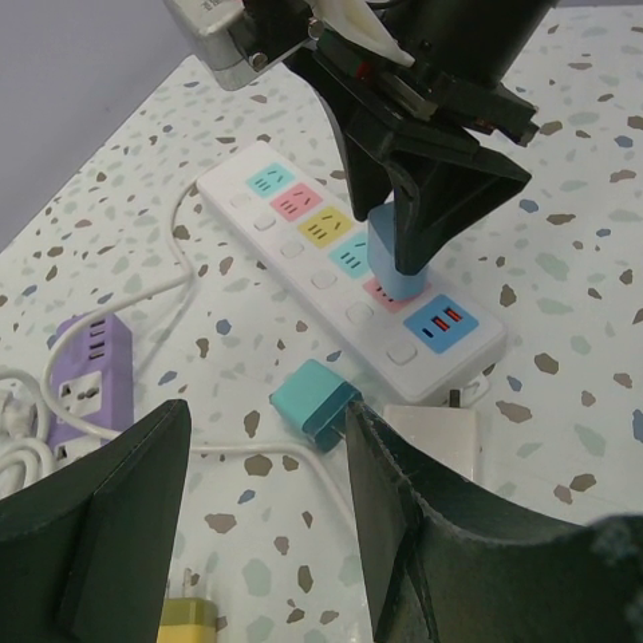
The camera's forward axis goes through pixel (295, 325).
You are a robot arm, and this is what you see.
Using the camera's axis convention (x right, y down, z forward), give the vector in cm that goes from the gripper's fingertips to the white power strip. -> (8.9, -1.4, 17.0)
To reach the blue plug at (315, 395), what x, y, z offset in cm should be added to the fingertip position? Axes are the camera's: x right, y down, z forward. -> (2.1, 1.8, 17.2)
